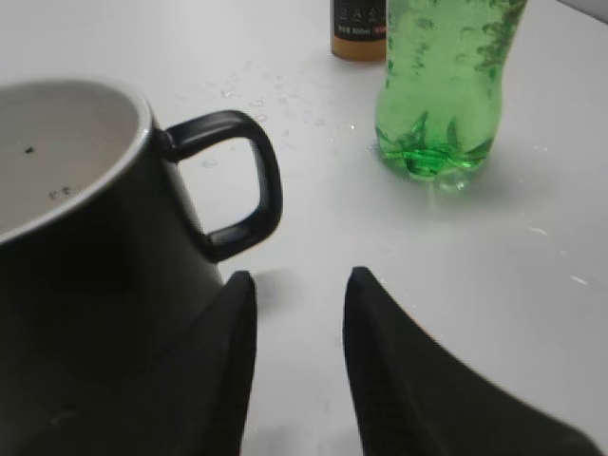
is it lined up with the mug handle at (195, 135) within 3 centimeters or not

No

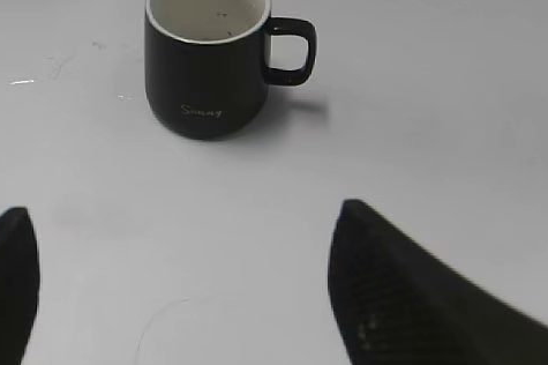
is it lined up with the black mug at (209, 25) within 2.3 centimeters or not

No

